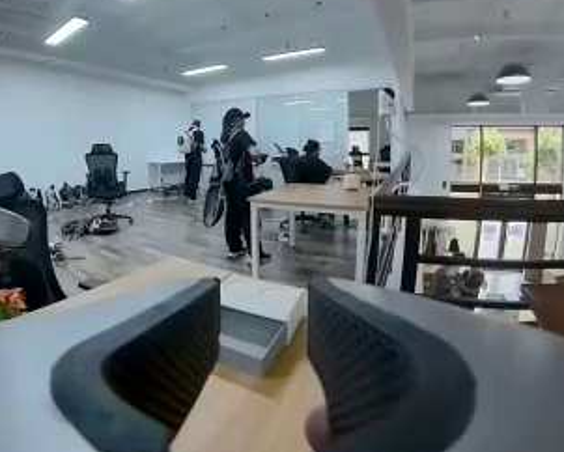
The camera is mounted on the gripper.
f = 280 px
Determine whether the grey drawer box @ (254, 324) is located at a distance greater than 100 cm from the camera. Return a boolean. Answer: false
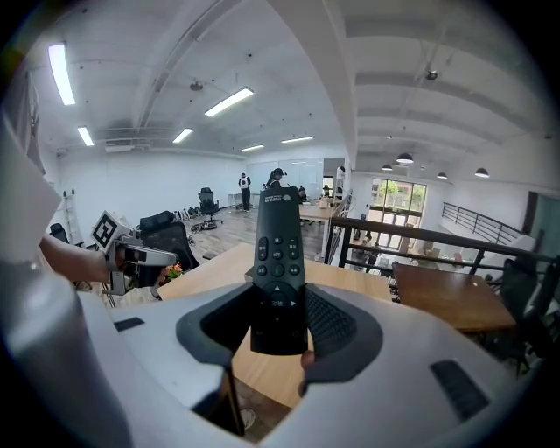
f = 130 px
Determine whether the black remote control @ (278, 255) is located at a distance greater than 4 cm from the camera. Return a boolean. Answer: true
